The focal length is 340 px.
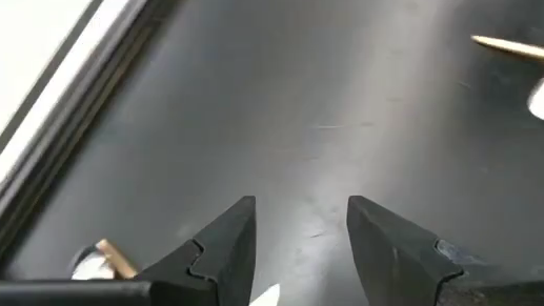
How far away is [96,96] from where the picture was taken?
0.284 meters

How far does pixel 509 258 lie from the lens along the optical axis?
0.584 feet

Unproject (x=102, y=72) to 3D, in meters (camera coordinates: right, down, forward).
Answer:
(-0.143, -0.068, 0.285)

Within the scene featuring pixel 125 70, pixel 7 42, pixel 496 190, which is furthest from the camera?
pixel 7 42

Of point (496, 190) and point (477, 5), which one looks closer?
point (496, 190)

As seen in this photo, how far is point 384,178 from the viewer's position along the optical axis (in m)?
0.210

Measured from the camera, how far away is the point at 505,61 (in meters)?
0.222

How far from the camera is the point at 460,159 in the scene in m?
0.204

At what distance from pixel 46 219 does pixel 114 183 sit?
0.193 ft

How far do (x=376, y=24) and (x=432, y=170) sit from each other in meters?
0.121

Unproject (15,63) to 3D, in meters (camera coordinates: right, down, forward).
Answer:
(-1.197, -0.417, 1.570)

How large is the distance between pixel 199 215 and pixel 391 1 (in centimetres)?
21.5

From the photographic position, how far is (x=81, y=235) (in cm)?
24.3

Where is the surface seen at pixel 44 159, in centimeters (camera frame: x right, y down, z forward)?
(-17.8, 0.5, 26.4)

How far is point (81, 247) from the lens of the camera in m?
0.239

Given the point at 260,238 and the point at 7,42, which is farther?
the point at 7,42

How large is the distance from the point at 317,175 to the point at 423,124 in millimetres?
75

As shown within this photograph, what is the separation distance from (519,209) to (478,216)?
2.1cm

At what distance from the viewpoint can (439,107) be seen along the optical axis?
0.220 metres

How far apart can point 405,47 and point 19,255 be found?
31.9cm

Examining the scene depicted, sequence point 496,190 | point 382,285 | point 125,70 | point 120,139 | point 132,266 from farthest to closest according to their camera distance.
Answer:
1. point 125,70
2. point 120,139
3. point 132,266
4. point 496,190
5. point 382,285

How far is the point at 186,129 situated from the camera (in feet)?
0.845

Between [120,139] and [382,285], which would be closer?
[382,285]
